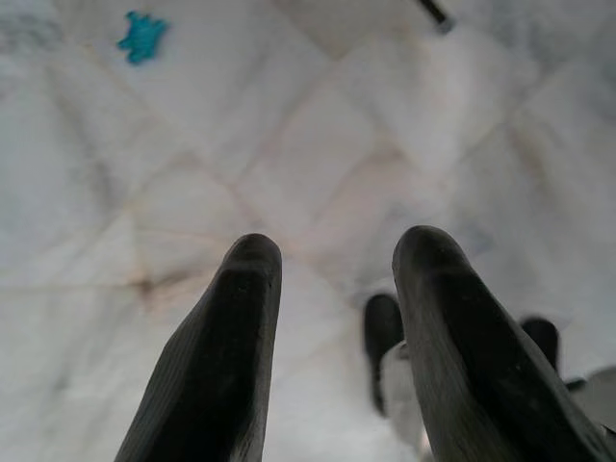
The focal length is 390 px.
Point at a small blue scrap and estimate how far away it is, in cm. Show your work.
Location: (141, 40)
Opposite edges: (127, 34), (158, 46)
Span in the image = √((158 - 127)² + (46 - 34)²) = 33 px
True span ≈ 5.7 cm
Depth = focal length · true span / span in the image = 390 · 5.7 / 33 = 67.4 cm
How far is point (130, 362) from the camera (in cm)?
64.5
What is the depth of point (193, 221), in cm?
66.0
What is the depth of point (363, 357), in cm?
64.8
